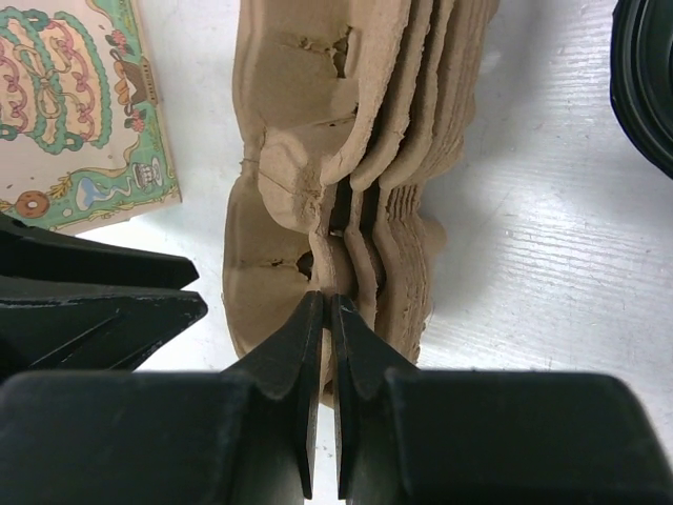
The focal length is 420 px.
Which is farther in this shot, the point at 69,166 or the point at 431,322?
the point at 69,166

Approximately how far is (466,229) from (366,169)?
10.0 cm

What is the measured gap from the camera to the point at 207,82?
307mm

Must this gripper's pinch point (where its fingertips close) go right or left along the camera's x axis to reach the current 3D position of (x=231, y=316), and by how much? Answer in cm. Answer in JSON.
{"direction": "left", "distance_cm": 5.3}

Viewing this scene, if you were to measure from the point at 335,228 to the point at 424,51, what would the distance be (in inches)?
2.65

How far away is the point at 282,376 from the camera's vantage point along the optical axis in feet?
0.249

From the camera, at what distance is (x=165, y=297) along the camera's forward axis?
0.600ft

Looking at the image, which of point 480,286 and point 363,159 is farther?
point 480,286

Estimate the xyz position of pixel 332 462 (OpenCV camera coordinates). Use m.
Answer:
(-0.001, 0.189, 0.368)

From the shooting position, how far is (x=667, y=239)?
6.56 inches

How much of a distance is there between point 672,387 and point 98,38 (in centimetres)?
40.6

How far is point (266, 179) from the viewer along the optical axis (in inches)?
6.52

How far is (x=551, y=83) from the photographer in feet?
0.570

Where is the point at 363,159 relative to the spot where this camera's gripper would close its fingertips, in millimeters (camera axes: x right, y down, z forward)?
(13, -50, -10)

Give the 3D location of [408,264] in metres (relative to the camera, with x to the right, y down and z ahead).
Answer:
(0.031, 0.006, 0.171)

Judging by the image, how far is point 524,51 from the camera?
17.6 cm

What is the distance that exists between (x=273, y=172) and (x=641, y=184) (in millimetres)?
148

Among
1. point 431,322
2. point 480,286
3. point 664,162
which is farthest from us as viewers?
point 431,322

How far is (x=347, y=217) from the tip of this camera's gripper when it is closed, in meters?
0.033

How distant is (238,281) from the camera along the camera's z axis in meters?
0.222

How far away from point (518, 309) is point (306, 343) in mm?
158

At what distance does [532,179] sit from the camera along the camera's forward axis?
0.626ft

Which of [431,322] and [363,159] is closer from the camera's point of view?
[363,159]

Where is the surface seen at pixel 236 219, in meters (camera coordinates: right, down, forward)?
(-0.050, -0.016, 0.209)

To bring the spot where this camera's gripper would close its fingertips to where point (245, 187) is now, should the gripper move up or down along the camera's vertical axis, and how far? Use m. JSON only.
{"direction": "up", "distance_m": 0.049}

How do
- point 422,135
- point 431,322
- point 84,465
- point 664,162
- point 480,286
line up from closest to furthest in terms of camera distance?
point 84,465 < point 664,162 < point 422,135 < point 480,286 < point 431,322

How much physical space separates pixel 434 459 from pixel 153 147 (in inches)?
14.56
